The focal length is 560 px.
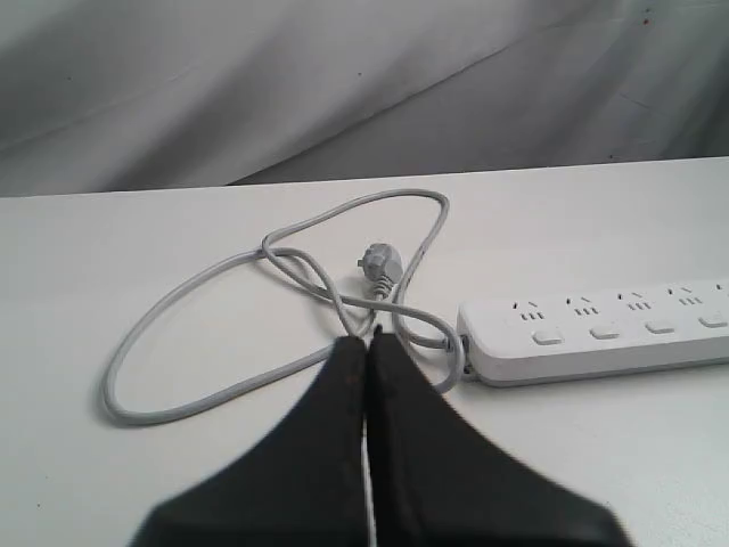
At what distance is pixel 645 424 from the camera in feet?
1.140

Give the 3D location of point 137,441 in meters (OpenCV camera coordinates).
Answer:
(-0.138, 0.119, 0.348)

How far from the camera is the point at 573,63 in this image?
99.4cm

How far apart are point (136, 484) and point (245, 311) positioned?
170mm

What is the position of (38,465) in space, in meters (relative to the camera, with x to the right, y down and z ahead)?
(-0.191, 0.128, 0.334)

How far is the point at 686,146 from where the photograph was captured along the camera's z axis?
44.47 inches

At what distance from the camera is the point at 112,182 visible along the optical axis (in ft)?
2.979

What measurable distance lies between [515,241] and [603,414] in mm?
235

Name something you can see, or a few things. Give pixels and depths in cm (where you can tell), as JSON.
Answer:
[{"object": "power strip", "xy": [598, 335], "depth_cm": 37.7}, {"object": "cord", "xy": [286, 266]}]

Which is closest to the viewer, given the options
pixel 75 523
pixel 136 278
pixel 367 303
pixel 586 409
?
pixel 75 523

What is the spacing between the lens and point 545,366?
363mm

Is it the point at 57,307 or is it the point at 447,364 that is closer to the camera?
the point at 447,364

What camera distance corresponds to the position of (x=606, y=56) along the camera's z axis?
3.281 feet

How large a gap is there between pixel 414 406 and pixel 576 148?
1.096 meters

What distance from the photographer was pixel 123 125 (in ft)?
2.845

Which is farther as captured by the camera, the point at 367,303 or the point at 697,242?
the point at 697,242

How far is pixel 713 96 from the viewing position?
1082 millimetres

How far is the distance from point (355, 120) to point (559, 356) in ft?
2.208
